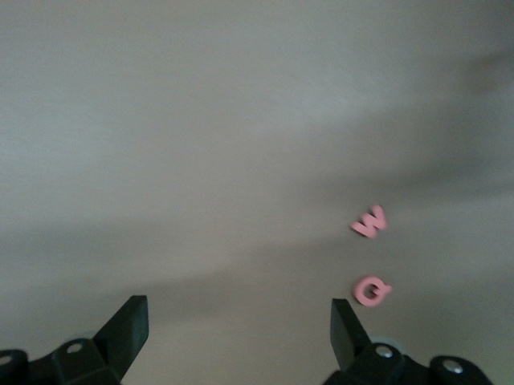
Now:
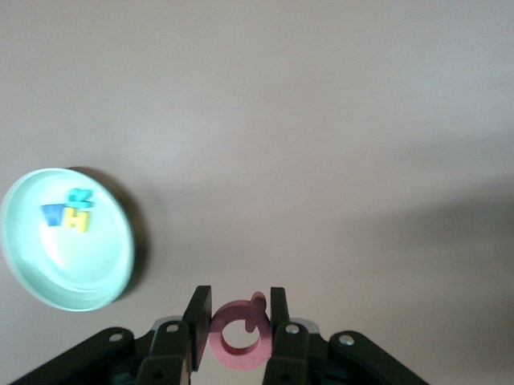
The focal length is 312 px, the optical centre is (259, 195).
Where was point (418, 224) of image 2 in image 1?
[167, 147]
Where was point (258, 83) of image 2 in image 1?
out of view
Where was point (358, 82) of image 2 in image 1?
out of view
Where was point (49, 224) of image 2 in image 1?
out of view
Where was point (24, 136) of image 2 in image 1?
out of view
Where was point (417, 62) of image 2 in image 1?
out of view
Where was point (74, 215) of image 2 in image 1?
out of view
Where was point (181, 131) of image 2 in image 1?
out of view
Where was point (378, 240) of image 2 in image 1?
[122, 168]
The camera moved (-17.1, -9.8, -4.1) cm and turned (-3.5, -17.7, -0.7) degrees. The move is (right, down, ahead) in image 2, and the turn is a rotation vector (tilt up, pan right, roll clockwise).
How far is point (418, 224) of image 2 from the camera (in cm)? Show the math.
Same point in image 1: (167, 147)
Lens distortion: small
With the camera's turn undone = (167, 147) rotated by (3.5, 17.7, 0.7) degrees = (266, 129)
Disparity in x = 266 − 418 = -152 px
Pixels from centre = 266 − 259 = 7 px
Depth = (focal length × move right − pixels from centre × move ahead) / disparity = (312 × (-17.1) − 7 × (-4.1)) / (-152) = (-5335.2 − (-28.7)) / (-152) = -5306.5 / (-152) = 34.9 cm
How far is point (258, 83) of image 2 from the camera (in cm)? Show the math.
Same point in image 1: out of view, so can't triangulate
Estimated depth ≈ 35.2 cm
